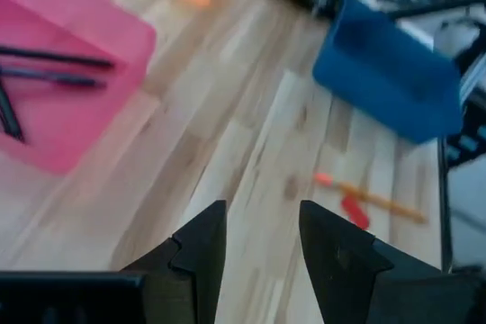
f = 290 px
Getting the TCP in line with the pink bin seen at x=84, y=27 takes 20.4 cm left and 9.3 cm up.
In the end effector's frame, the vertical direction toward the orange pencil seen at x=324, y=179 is down.
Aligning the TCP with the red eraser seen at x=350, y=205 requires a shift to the right.
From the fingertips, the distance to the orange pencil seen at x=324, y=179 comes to 30.5 cm.
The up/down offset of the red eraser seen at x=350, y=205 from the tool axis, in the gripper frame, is 13.2 cm down.
